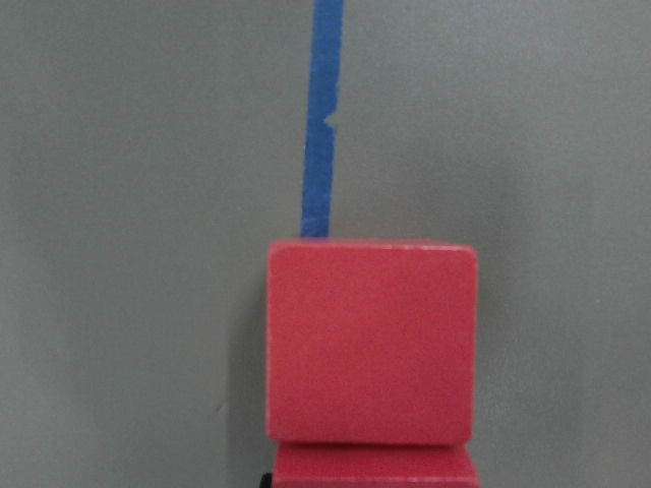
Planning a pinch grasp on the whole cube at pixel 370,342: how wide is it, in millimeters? 51 mm
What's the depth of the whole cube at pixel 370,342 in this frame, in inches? 4.5 in
